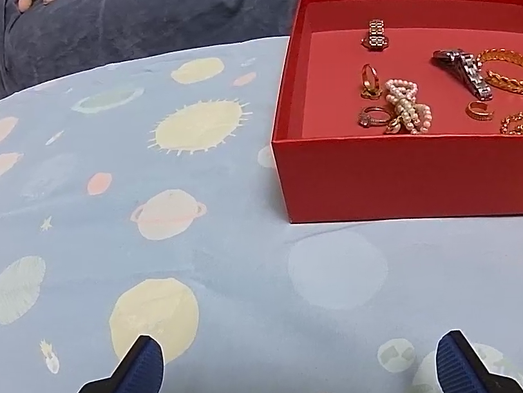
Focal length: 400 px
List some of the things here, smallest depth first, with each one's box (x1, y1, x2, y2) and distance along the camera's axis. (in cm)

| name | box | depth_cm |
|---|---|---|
| white pearl bracelet | [385, 79, 432, 134] | 21.6 |
| gold ring | [466, 101, 493, 121] | 23.4 |
| gold ring | [361, 64, 382, 99] | 25.2 |
| gold ring | [361, 19, 389, 52] | 29.6 |

